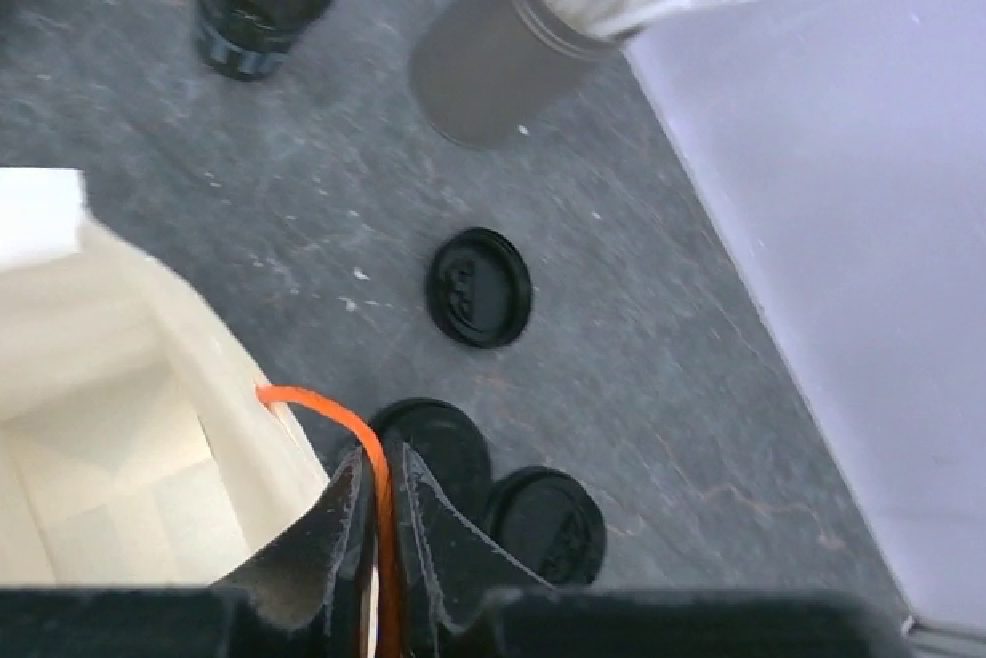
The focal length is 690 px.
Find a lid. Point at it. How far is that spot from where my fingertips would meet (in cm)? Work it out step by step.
Where the fingertips would meet: pixel (383, 464), depth ≈ 15.0 cm
Lid: pixel (476, 279), depth ≈ 53.4 cm
Forward = object depth - fingertip depth = 53.4 - 15.0 = 38.4 cm
Right of the fingertips ≈ 6.8 cm
Down from the fingertips ≈ -9.9 cm
Total distance = sqrt(forward^2 + right^2 + down^2) = sqrt(38.4^2 + 6.8^2 + (-9.9)^2) = 40.2 cm
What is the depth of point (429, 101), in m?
0.534
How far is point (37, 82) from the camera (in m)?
0.435
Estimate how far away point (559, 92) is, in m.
0.489
